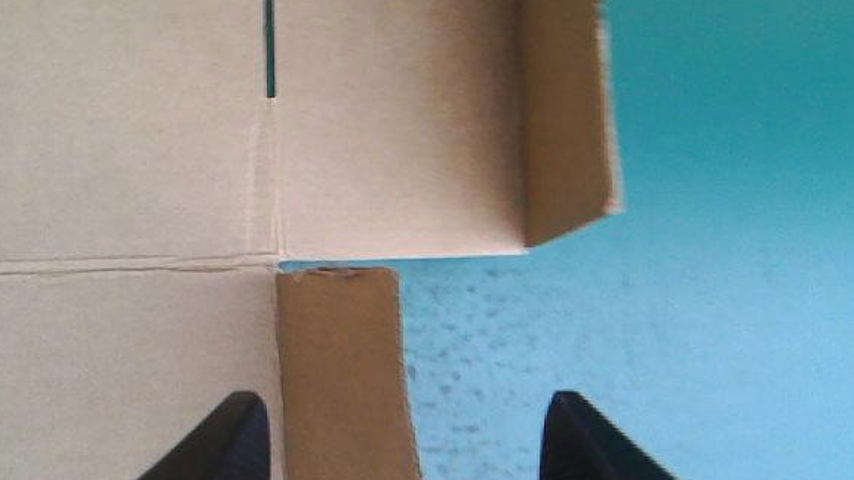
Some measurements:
The side of the gripper that the box at 166,114 is on is the left.
In the pointing direction, the distance still to close between the jaws and the box at 166,114 is 153 millimetres.
In the end effector frame, the vertical misalignment between the approach axis and the box at 166,114 is 27 millimetres up.
